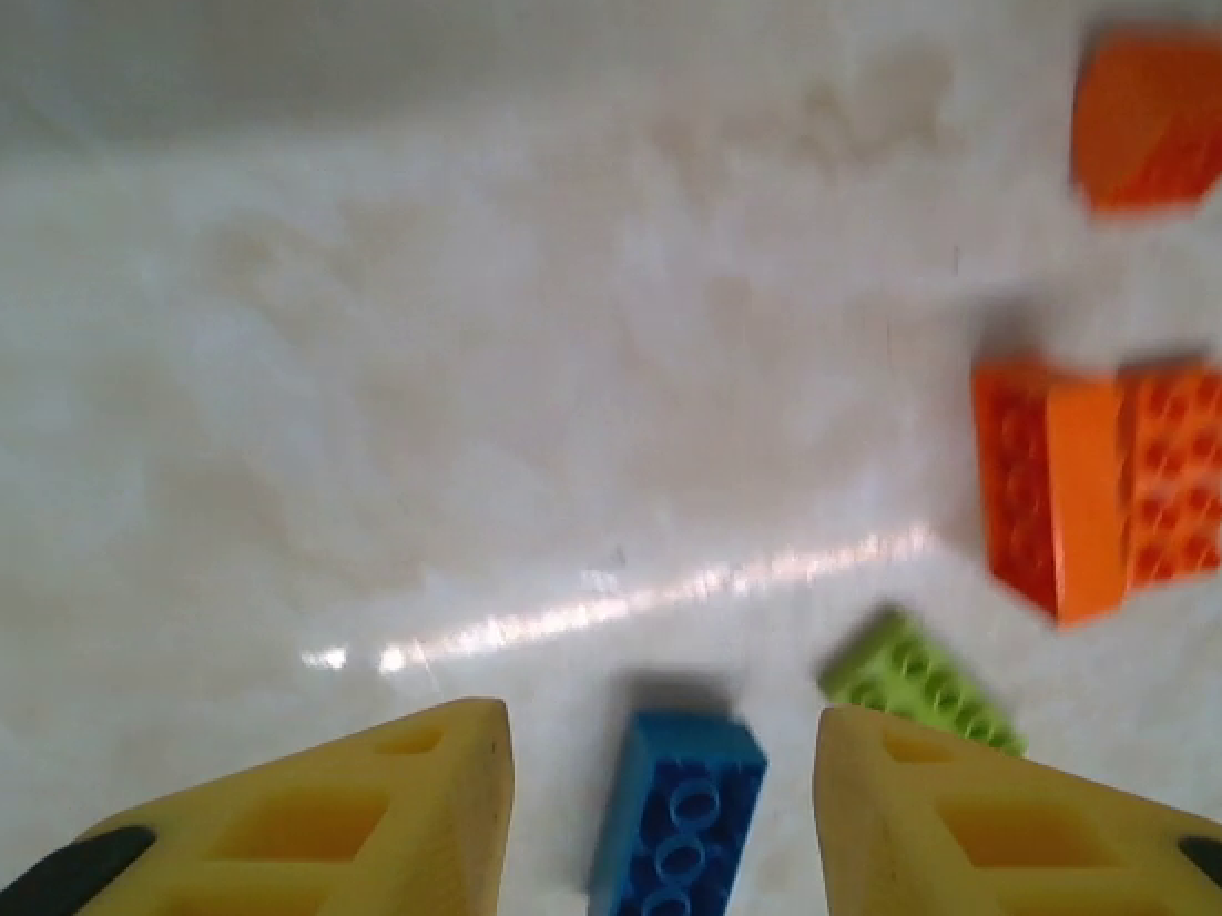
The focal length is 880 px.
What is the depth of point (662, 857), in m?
0.220
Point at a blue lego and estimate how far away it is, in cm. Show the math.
Position in the image: (690, 768)
Edges: (606, 820), (739, 855)
Span in pixels = sqrt((739 - 606)^2 + (855 - 820)^2) = 138 px
Physical span ≈ 3.6 cm
Distance = focal length * physical span / span in pixels = 880 * 3.6 / 138 = 23.0 cm
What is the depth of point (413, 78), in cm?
18.2
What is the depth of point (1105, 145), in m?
0.211
